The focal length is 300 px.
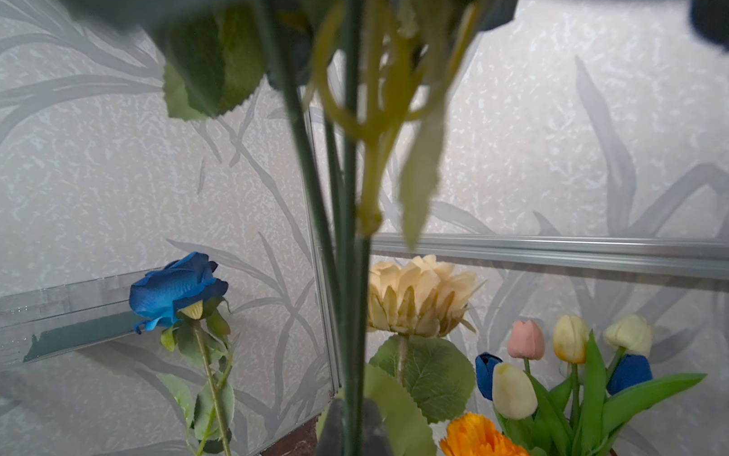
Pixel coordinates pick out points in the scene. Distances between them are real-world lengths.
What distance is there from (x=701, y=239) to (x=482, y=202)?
0.226 metres

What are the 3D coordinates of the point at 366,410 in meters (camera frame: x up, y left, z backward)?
(-0.047, 0.000, -0.083)

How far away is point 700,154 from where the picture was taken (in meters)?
0.312

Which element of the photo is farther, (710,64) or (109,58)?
(109,58)

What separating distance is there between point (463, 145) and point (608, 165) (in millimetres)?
182

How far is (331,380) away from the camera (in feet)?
2.760

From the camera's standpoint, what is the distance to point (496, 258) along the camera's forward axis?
17.12 inches

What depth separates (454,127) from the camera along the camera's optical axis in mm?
493

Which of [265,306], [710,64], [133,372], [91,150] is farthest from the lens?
[265,306]

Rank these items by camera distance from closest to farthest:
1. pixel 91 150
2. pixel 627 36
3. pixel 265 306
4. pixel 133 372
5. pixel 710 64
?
pixel 710 64 < pixel 627 36 < pixel 91 150 < pixel 133 372 < pixel 265 306

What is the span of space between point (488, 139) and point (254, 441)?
779 millimetres

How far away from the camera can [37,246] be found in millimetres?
468

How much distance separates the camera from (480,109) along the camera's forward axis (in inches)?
18.11

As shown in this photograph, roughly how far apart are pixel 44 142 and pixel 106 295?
0.254m

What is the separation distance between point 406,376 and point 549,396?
0.708 feet

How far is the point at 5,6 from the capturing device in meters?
0.449

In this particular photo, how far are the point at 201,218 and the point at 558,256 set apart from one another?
0.634 m

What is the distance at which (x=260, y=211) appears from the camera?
714 mm

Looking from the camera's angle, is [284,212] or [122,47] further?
[284,212]

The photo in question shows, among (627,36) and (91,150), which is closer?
(627,36)

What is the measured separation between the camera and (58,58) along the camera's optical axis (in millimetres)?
488

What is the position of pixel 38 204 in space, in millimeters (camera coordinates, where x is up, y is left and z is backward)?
(37, 533, -469)

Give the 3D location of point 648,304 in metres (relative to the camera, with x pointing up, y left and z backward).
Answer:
(-0.081, -0.317, -0.356)
